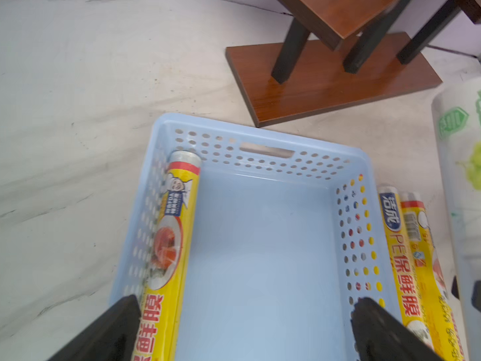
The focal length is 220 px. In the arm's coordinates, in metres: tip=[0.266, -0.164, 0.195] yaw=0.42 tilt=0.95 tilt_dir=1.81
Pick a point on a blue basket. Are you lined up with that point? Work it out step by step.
Blue basket: pixel (279, 275)
Spot straight below the gripper: (211, 304)
Error right in the picture ≈ 0.082 m
Error up in the picture ≈ 0.030 m
Picture right, in the arm's axes = (cos(yaw), sin(yaw)) = (cos(0.42), sin(0.42)) = (0.913, 0.408)
Picture up, in the arm's axes = (-sin(yaw), cos(yaw)) = (-0.408, 0.913)
Move = error right · picture right + error up · picture up = 0.082 · (0.913, 0.408) + 0.030 · (-0.408, 0.913) = (0.063, 0.061) m
New position = tip + move = (0.266, -0.164) + (0.063, 0.061) = (0.329, -0.103) m
Length of the move = √(0.063² + 0.061²) = 0.088 m
Lined up (within 0.02 m)? 0.088 ≥ 0.02, so no
